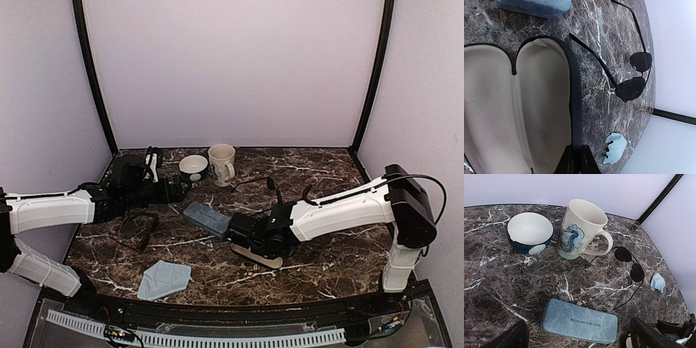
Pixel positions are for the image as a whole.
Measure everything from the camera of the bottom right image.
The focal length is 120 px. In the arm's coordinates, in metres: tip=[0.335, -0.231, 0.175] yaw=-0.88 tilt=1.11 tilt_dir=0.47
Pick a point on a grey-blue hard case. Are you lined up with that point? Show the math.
Grey-blue hard case: at (579, 321)
Going straight down, the gripper lands at: (549, 334)
Offset right in the image ≈ 0.056 m
Offset up in the image ≈ 0.028 m
Image right, in the arm's axes = (cos(yaw), sin(yaw)) = (cos(-0.88), sin(-0.88)) = (0.637, -0.771)
Image up, in the arm's axes = (-sin(yaw), cos(yaw)) = (0.771, 0.637)
Move = offset right × image right + offset up × image up = 0.056 × (0.637, -0.771) + 0.028 × (0.771, 0.637) = (0.057, -0.025) m
New position = tip + move = (0.335, -0.231) + (0.057, -0.025) = (0.392, -0.256) m
Length of the move = √(0.057² + (-0.025)²) = 0.062 m
Lined up (within 0.02 m)? 0.062 ≥ 0.02, so no
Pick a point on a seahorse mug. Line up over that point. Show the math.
Seahorse mug: at (580, 228)
Going straight down, the gripper lands at: (549, 334)
Offset right in the image ≈ 0.023 m
Offset up in the image ≈ 0.183 m
Image right, in the arm's axes = (cos(yaw), sin(yaw)) = (cos(-0.88), sin(-0.88)) = (0.637, -0.771)
Image up, in the arm's axes = (-sin(yaw), cos(yaw)) = (0.771, 0.637)
Move = offset right × image right + offset up × image up = 0.023 × (0.637, -0.771) + 0.183 × (0.771, 0.637) = (0.156, 0.099) m
New position = tip + move = (0.335, -0.231) + (0.156, 0.099) = (0.491, -0.132) m
Length of the move = √(0.156² + 0.099²) = 0.185 m
Lined up already (within 0.02 m)? 0.185 ≥ 0.02, so no
